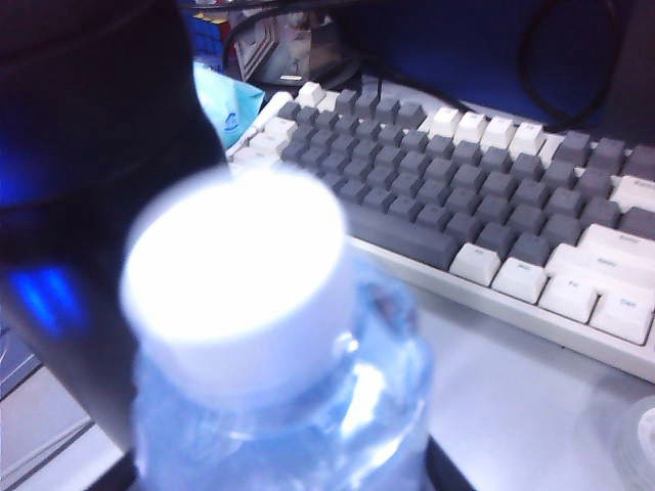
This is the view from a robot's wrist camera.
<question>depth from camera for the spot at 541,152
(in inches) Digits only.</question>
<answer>12.4</answer>
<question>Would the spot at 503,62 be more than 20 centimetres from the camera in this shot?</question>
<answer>Yes.</answer>
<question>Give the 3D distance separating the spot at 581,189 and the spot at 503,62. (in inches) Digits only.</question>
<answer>6.5</answer>
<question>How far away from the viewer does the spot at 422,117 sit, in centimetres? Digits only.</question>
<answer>37.2</answer>
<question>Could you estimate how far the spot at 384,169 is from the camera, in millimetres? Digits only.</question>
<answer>333</answer>
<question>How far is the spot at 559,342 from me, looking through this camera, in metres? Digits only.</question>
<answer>0.240</answer>
